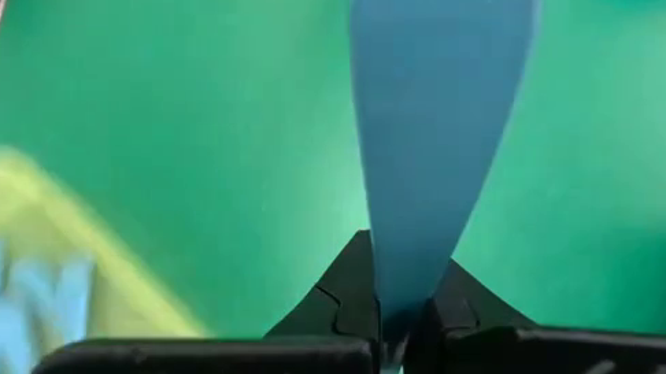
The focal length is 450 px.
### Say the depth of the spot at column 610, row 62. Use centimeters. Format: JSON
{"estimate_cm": 40.6}

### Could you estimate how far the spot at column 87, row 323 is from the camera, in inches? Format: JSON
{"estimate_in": 10.9}

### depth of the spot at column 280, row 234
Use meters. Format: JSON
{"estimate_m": 0.315}

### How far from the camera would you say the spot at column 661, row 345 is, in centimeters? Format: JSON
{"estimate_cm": 3.6}

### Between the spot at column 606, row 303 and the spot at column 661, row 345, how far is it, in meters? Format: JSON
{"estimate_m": 0.384}

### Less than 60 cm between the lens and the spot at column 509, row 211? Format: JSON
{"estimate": true}

